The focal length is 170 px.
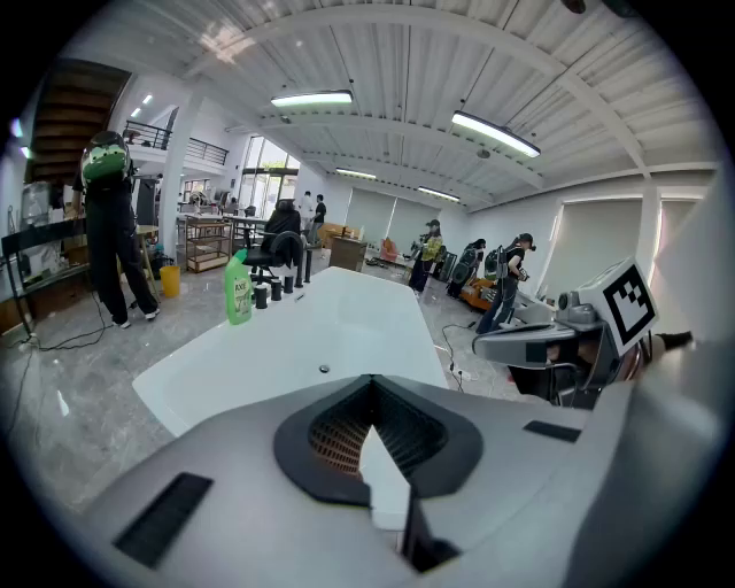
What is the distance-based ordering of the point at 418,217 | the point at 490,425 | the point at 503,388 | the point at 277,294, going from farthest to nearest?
the point at 418,217
the point at 503,388
the point at 277,294
the point at 490,425

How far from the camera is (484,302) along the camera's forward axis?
3015mm

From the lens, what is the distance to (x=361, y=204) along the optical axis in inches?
190.68

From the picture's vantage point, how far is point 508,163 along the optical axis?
1.967m

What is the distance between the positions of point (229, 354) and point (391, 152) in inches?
172.38

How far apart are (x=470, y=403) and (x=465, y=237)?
18.947ft

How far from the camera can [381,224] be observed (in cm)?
491.0

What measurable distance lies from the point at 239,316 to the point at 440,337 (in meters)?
2.047

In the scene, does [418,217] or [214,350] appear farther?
[418,217]

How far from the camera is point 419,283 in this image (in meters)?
3.412

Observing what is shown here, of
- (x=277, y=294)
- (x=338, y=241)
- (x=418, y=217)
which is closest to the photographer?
(x=277, y=294)

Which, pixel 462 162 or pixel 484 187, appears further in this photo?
pixel 484 187

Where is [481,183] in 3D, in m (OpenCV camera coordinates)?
(2.655, -2.568, 3.237)

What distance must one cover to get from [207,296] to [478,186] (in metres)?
5.611

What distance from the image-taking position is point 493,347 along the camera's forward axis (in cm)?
15.0

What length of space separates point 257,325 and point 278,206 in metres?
1.950

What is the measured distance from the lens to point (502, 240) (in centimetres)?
330.4

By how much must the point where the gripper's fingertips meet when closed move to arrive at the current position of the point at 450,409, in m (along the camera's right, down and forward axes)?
(0.028, -0.003, -0.048)

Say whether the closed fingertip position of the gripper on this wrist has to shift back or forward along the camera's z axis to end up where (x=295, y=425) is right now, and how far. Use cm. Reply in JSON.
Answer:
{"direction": "back", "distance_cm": 5.4}

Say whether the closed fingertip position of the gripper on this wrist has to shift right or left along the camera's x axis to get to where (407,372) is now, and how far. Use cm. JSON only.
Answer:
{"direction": "right", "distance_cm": 12.0}

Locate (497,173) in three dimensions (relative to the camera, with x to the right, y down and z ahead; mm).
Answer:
(2532, -2325, 2524)

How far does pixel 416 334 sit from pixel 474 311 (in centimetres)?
302.1

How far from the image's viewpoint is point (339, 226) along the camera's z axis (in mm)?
5026

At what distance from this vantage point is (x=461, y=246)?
15.716ft

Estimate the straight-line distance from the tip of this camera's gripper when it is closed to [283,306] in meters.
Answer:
0.679

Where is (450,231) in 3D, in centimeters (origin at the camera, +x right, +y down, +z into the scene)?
(246.7, -183.4, 475.4)
